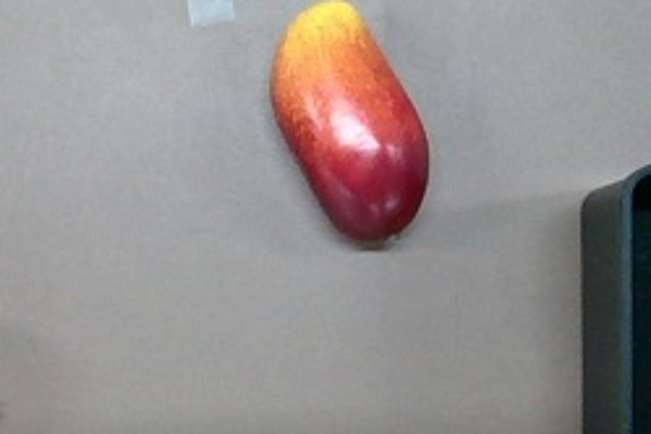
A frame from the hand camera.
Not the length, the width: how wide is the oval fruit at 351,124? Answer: About 6.2 centimetres.
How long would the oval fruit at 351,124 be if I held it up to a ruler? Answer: About 11.5 centimetres.
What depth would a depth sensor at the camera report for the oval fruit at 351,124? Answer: About 48.5 centimetres.
